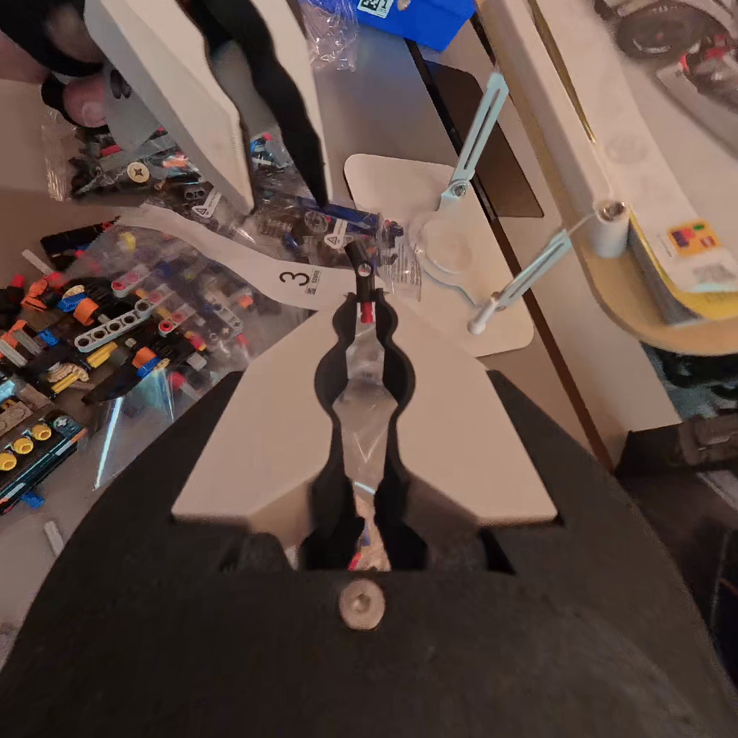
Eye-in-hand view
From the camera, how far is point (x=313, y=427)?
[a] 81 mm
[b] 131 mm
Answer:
a
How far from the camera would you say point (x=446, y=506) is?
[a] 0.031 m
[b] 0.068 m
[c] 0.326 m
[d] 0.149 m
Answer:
b
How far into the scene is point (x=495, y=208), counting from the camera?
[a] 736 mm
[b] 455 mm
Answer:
b
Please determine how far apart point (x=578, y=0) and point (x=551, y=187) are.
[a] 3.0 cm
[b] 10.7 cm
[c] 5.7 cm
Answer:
b
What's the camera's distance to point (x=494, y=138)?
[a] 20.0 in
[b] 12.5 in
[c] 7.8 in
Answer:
a
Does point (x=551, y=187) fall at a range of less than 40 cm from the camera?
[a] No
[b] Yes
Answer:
b
